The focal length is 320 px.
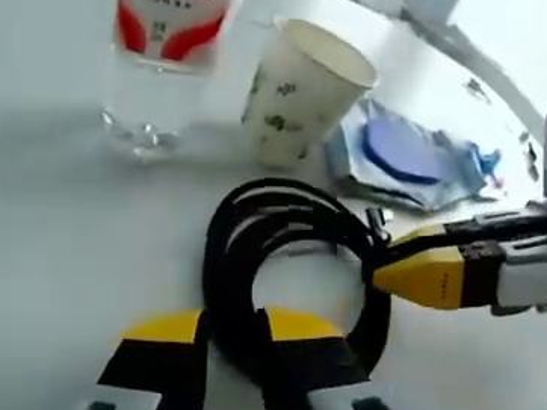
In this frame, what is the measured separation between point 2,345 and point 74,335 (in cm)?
3.2

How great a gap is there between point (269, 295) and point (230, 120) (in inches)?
5.04

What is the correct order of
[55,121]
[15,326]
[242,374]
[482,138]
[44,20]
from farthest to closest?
[482,138]
[44,20]
[55,121]
[242,374]
[15,326]

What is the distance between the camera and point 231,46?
11.83 inches

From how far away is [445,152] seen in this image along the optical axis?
33.3 cm

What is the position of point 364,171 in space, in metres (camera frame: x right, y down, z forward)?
(0.068, -0.023, 0.230)

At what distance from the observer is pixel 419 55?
0.80m

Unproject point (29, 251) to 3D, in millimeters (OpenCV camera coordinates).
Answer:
(-103, 23, 108)

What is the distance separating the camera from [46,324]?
0.316ft

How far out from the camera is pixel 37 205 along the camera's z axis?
12.1 cm

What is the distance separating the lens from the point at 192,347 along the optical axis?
85 millimetres

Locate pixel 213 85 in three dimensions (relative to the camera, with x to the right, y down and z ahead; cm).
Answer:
(-4.6, -9.5, 24.0)

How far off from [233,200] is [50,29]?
0.23 metres

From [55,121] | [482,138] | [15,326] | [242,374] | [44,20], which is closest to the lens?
[15,326]

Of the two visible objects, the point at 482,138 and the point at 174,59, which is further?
the point at 482,138

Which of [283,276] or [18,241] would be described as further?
[283,276]

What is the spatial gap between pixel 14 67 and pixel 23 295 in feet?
0.57

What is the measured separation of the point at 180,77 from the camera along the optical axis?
0.423ft

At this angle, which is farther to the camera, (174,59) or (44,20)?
(44,20)

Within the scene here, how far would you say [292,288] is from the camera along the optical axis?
159 mm

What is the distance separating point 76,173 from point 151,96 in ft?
0.19

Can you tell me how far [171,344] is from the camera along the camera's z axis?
0.08 m

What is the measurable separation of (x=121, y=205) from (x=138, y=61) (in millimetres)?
69
